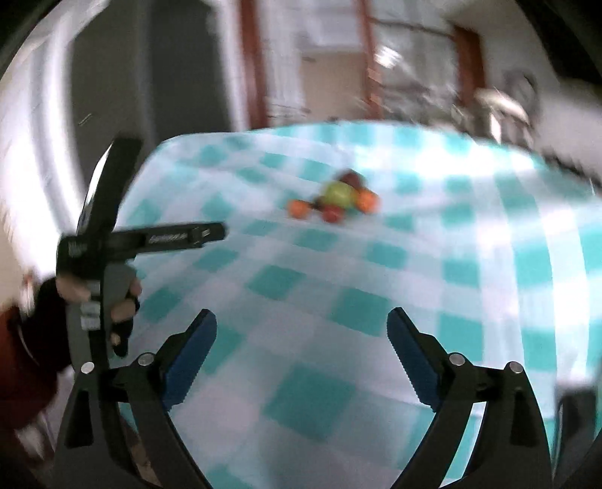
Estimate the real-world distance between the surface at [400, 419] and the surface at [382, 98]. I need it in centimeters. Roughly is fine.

About 160 cm

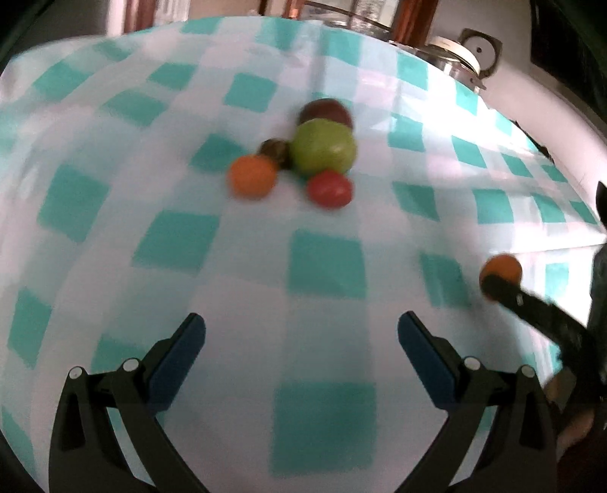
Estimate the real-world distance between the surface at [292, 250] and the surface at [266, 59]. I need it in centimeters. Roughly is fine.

About 27 cm

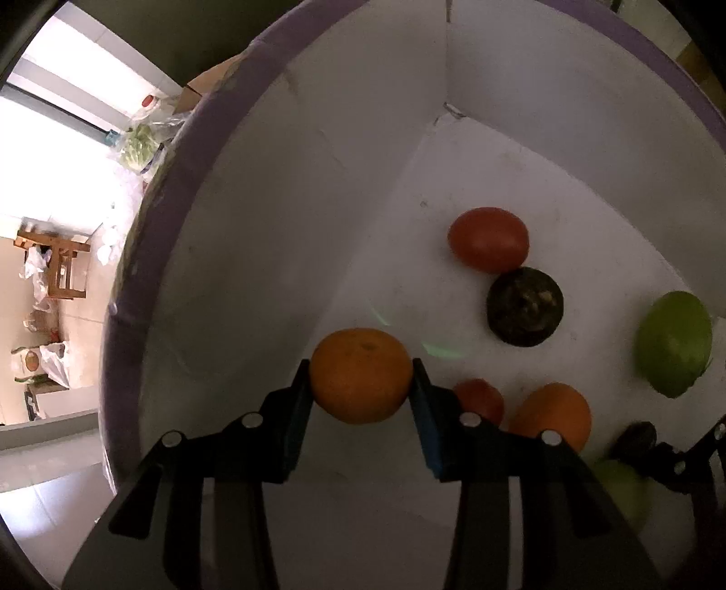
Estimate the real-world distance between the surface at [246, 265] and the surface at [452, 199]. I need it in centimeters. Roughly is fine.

About 12 cm

